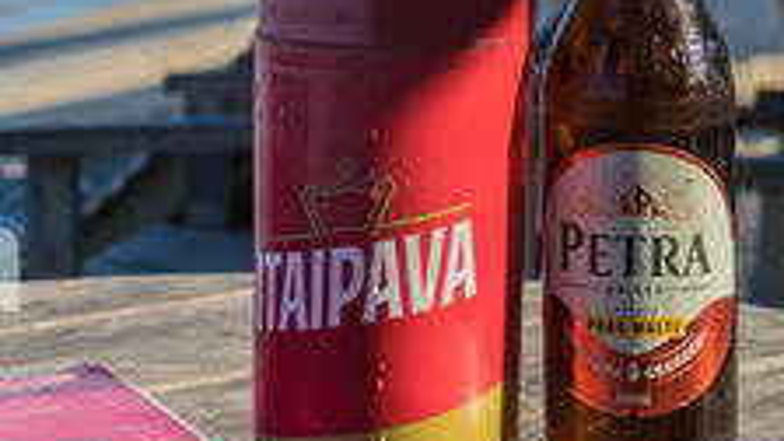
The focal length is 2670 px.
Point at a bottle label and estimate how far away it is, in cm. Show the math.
Pixel: (638, 278)
Endpoints: (635, 148), (645, 414)
Size in the image = sqrt((645 - 635)^2 + (414 - 148)^2) = 266 px
Real size ≈ 8.2 cm
Depth = focal length * real size / size in the image = 2670 * 8.2 / 266 = 82.3 cm
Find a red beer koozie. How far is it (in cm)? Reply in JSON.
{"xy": [390, 211], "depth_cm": 78.3}
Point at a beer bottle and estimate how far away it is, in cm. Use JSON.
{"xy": [638, 173], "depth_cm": 81.5}
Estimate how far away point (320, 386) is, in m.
0.786
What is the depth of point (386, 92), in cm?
78.1
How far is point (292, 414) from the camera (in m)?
0.793
